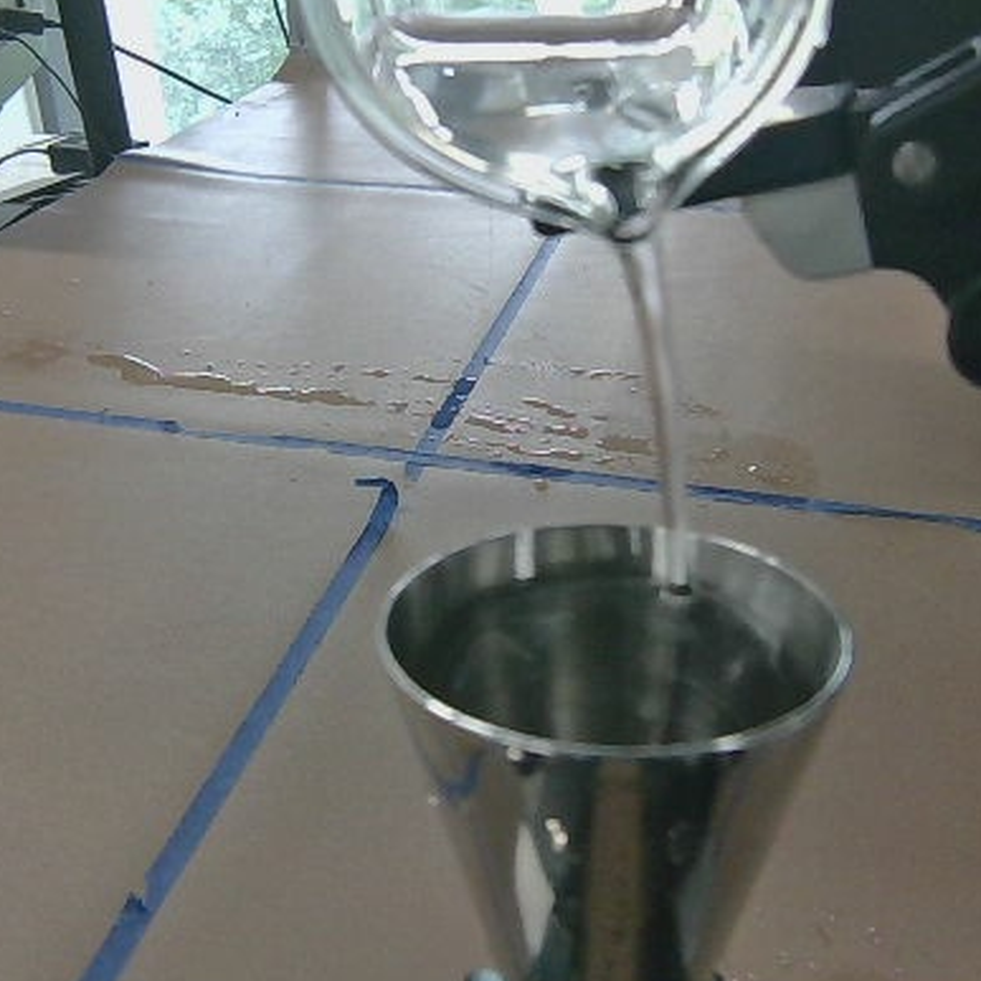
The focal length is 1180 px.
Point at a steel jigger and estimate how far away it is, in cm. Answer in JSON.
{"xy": [614, 728], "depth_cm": 13.7}
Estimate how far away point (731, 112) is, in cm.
12.4
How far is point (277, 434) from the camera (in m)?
0.600
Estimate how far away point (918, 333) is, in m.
0.696
